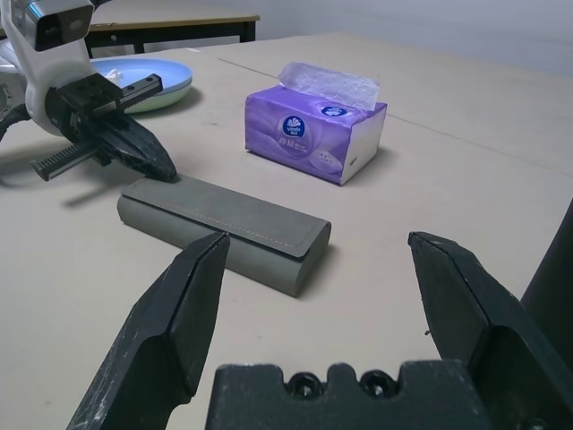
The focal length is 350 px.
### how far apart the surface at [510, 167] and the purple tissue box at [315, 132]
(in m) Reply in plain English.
It's about 0.240 m.

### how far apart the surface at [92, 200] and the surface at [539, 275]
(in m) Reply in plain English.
It's about 0.314 m.

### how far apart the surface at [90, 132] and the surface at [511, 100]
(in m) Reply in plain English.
It's about 0.675 m.

